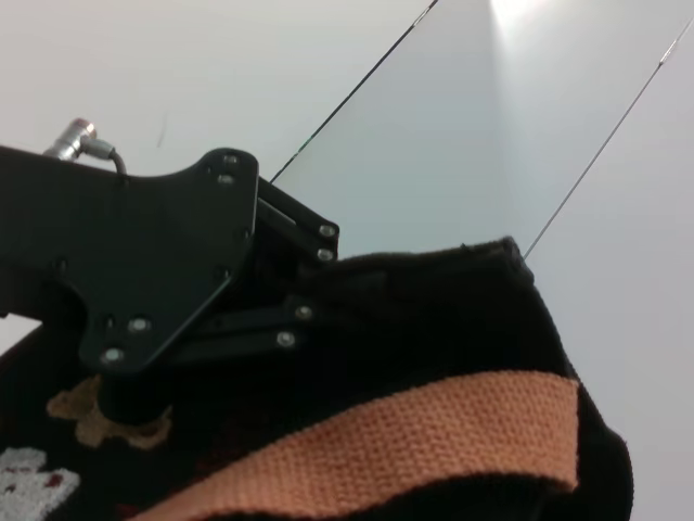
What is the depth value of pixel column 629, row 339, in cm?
62.9

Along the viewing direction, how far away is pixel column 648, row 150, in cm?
75.1

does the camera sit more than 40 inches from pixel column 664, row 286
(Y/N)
N

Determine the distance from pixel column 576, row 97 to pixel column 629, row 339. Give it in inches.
13.7

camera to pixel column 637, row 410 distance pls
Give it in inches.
23.2

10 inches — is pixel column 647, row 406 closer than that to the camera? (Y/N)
N

